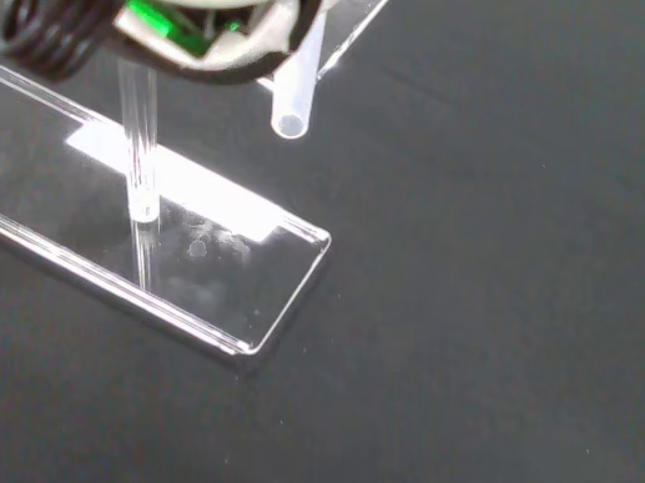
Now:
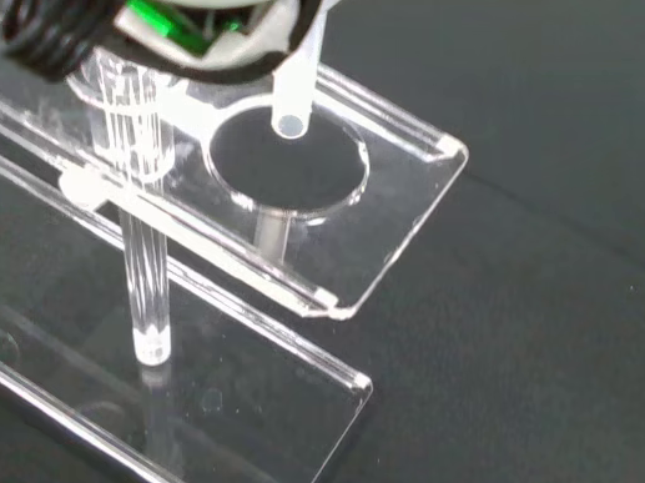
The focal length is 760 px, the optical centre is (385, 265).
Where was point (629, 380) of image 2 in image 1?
[544, 235]
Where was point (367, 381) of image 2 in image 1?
[326, 235]
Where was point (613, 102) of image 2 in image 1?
[528, 25]
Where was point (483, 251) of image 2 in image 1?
[420, 140]
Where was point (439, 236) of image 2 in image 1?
[382, 128]
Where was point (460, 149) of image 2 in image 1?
out of view
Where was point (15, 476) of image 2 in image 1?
[35, 304]
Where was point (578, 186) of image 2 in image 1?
[499, 90]
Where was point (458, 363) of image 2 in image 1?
[402, 224]
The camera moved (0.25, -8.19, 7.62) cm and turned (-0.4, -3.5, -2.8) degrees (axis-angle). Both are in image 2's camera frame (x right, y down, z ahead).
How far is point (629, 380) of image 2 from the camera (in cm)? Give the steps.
Match in image 1: (544, 235)
Lens distortion: small
Without the rotation = (544, 235) rotated by (0.4, 3.5, 2.8) degrees = (595, 238)
Disparity in y = 238 − 380 = -142 px
Pixels from centre = 238 − 265 = -27 px
Depth = (focal length × move down − pixels from centre × move ahead) ÷ disparity = (760 × (-8.19) − (-27) × 7.62) ÷ (-142) = (-6224.4 − (-205.74)) ÷ (-142) = -6018.66 ÷ (-142) = 42.4 cm
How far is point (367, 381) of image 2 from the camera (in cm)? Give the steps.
Match in image 1: (326, 235)
Lens distortion: small
Without the rotation = (326, 235) rotated by (0.4, 3.5, 2.8) degrees = (374, 228)
Disparity in y = 228 − 381 = -153 px
Pixels from centre = 228 − 265 = -37 px
Depth = (focal length × move down − pixels from centre × move ahead) ÷ disparity = (760 × (-8.19) − (-37) × 7.62) ÷ (-153) = (-6224.4 − (-281.94)) ÷ (-153) = -5942.46 ÷ (-153) = 38.8 cm
